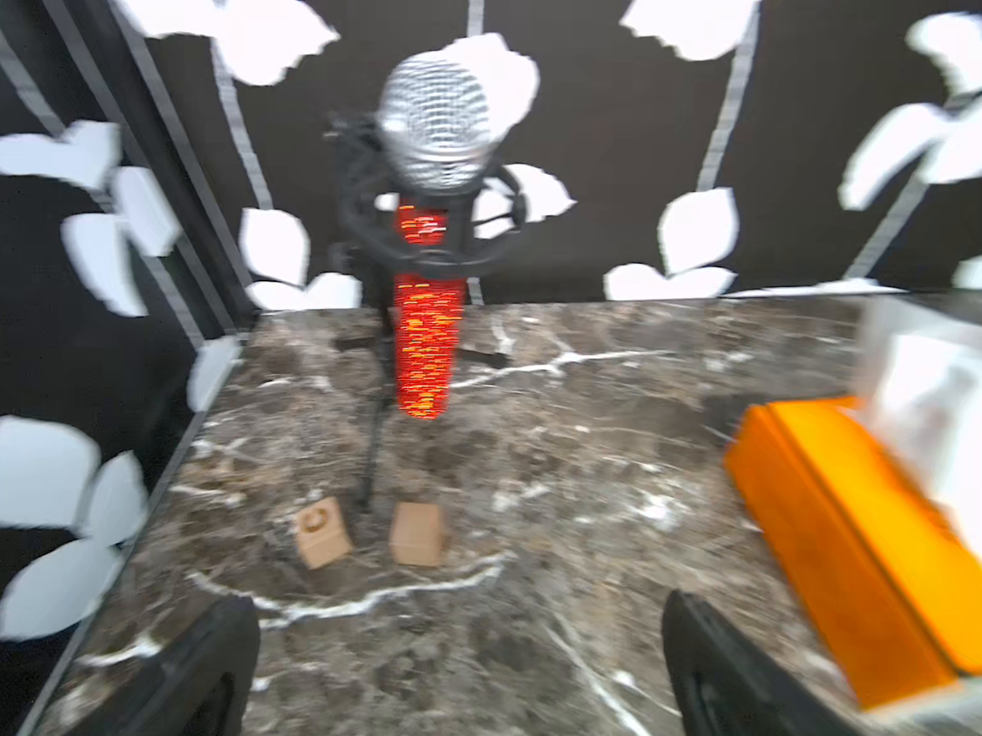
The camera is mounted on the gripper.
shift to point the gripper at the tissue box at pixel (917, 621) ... right 21.4 centimetres and down 10.1 centimetres
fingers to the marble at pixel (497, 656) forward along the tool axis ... 9.9 centimetres
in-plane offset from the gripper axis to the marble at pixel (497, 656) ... right 2.4 centimetres and down 17.9 centimetres
